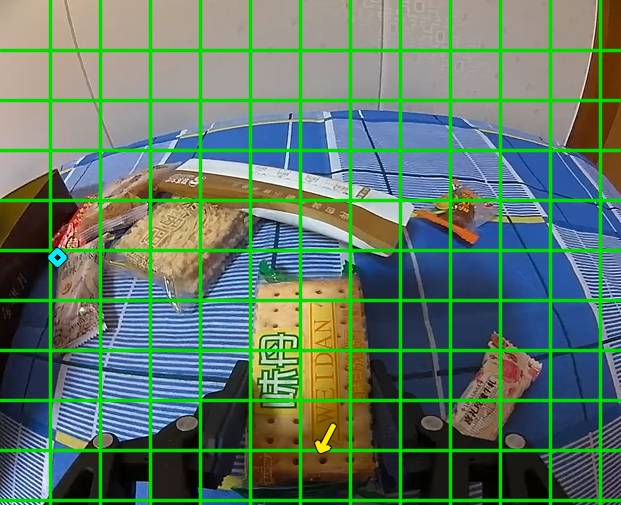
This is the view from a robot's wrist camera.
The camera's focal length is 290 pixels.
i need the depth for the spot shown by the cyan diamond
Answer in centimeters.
19.0
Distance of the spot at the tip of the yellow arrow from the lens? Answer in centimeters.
8.1
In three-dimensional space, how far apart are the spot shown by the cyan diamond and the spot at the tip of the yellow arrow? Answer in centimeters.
26.3
